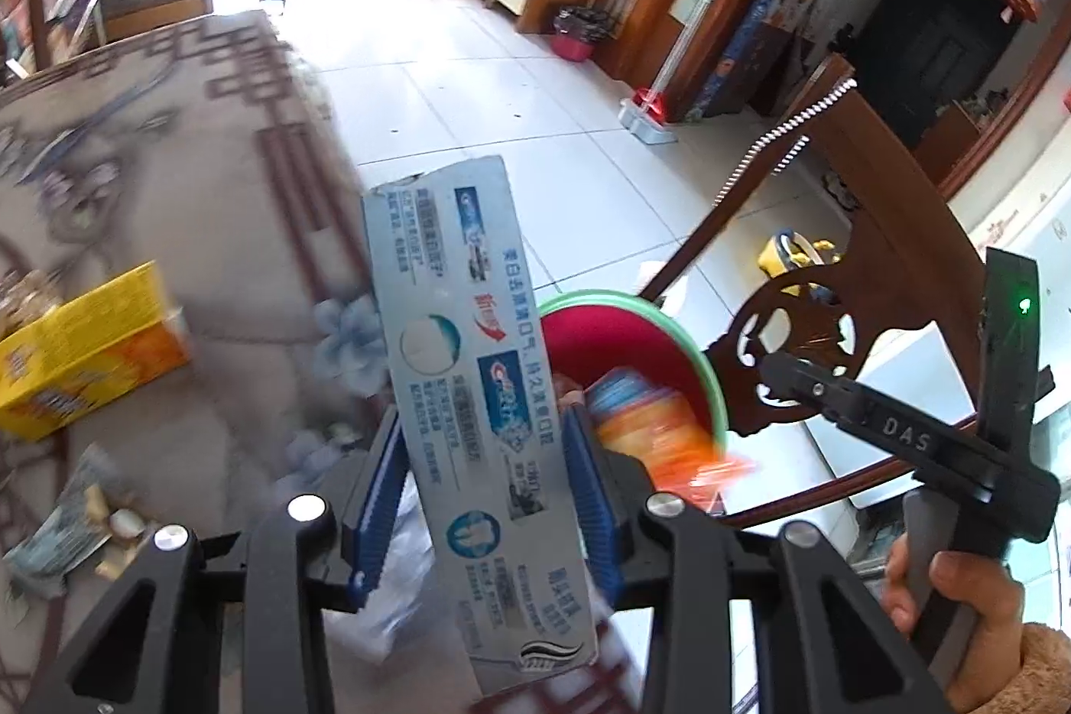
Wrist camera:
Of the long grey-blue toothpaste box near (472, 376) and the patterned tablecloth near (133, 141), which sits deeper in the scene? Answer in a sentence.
Between the patterned tablecloth near (133, 141) and the long grey-blue toothpaste box near (472, 376), the one that lies farther from the camera is the patterned tablecloth.
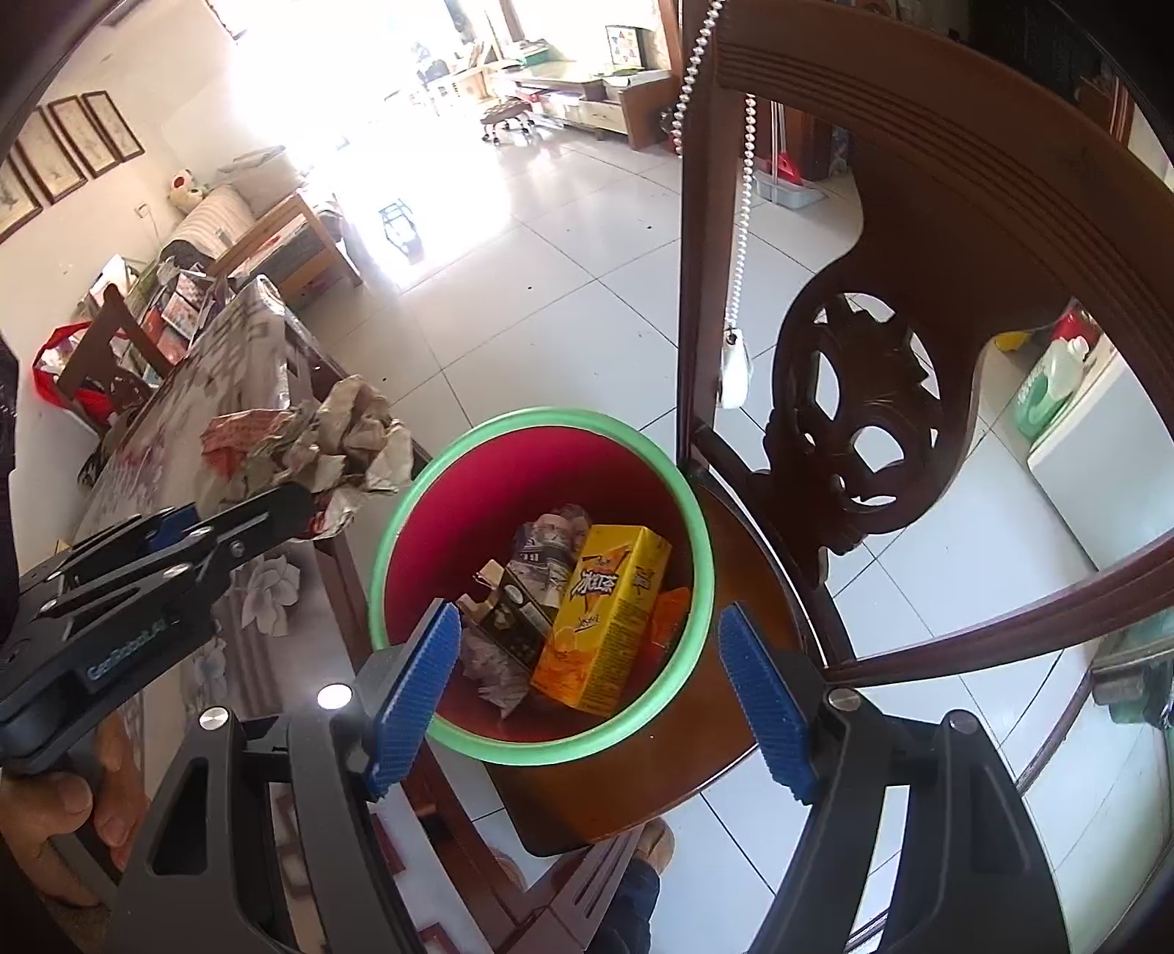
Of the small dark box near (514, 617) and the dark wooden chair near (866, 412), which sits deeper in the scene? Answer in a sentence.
Between the dark wooden chair near (866, 412) and the small dark box near (514, 617), the one that lies farther from the camera is the small dark box.
